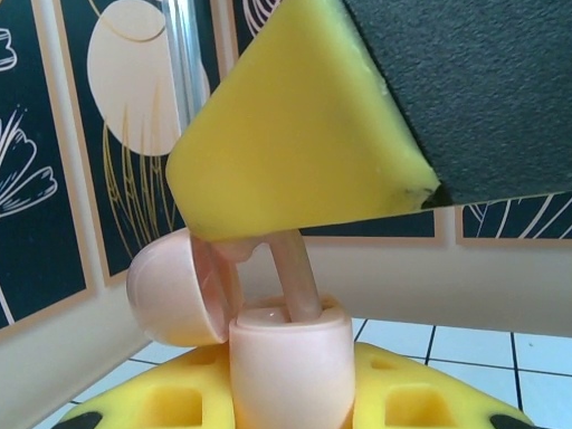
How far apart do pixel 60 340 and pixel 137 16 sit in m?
0.501

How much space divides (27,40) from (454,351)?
0.659m

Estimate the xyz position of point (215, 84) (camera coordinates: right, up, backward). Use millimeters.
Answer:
(-127, 233, -784)

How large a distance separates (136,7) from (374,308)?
2.066ft

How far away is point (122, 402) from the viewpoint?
65mm

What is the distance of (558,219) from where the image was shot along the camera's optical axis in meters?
0.612

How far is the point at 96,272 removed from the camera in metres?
0.626

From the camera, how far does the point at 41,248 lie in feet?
1.806

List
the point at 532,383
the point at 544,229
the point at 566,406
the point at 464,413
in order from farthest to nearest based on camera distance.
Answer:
the point at 544,229 > the point at 532,383 > the point at 566,406 > the point at 464,413

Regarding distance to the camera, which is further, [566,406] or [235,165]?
[566,406]

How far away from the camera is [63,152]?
0.579 metres

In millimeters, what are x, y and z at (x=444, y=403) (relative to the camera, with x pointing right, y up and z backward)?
(24, -28, -66)

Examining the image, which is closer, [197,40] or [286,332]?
[286,332]

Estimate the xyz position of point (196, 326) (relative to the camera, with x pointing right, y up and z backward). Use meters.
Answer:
(-0.015, -0.018, -0.073)

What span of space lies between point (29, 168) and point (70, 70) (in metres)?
0.149

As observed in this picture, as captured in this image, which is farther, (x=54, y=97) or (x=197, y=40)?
(x=197, y=40)

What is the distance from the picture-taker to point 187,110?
2.599 feet

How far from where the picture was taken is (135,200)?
2.290ft

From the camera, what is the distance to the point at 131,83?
0.689 meters

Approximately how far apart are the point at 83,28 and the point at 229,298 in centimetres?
65.1

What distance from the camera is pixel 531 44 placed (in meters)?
0.053

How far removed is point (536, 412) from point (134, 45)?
0.723 meters

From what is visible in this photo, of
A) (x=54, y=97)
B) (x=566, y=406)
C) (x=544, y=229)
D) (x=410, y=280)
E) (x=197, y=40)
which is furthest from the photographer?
(x=197, y=40)
